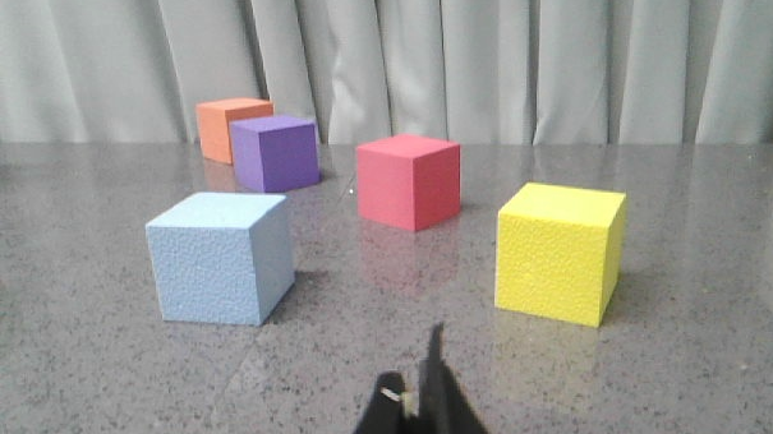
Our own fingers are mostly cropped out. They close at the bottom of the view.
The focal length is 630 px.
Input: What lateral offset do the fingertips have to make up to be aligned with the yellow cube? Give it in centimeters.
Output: 8 cm right.
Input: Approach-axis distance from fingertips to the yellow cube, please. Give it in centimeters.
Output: Approximately 22 cm.
